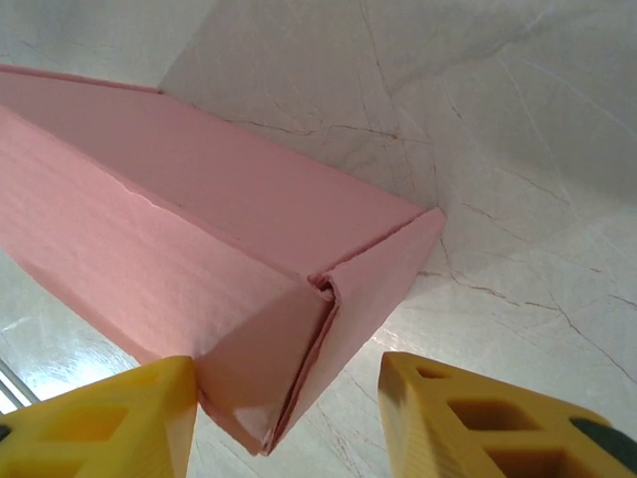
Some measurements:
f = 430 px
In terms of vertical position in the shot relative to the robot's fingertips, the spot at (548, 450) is further down.
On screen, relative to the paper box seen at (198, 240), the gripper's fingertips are lower.
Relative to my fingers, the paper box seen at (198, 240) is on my left.
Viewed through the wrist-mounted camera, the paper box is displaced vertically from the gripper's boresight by 30 mm up.
